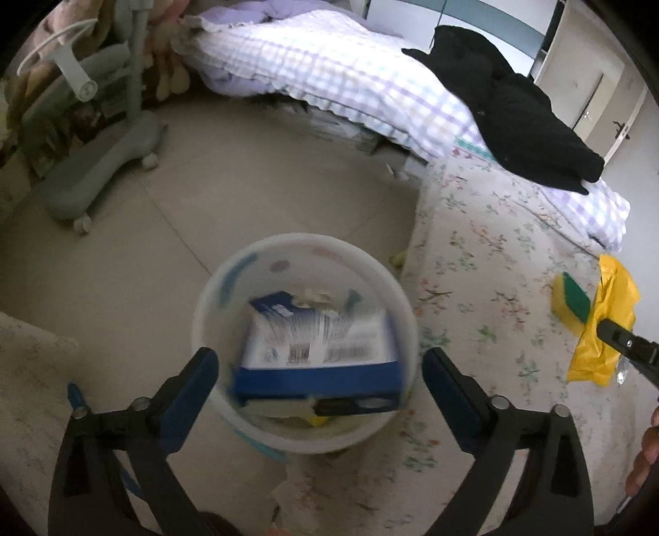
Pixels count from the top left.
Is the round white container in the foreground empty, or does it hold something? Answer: It holds discarded items, including a blue and white package.
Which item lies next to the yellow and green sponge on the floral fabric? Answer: A crinkled yellow packet lies next to the sponge.
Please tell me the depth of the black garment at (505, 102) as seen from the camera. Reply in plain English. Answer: The estimated depth of the black garment at (505, 102) from the camera is 11.3 inches.
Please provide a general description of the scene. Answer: The photo shows an indoor room with a bed, a pale tiled floor and a round container standing near the bed. Bedding and several loose items lie on the bed, and a wheeled stand is visible on the left. Parts of the gripping equipment appear along the lower and right edges of the view.
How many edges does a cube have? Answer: A cube has twelve edges.
